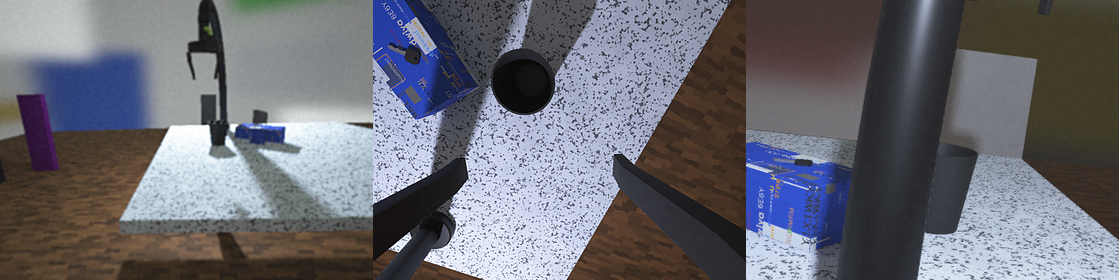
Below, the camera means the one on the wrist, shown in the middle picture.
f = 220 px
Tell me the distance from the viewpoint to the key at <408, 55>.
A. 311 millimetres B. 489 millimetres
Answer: A
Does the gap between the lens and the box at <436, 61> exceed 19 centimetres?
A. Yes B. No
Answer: A
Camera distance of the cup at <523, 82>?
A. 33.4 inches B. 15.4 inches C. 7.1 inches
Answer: B
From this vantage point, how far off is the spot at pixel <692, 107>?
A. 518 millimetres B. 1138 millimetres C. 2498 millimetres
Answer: B
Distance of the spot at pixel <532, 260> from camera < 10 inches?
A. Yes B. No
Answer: B
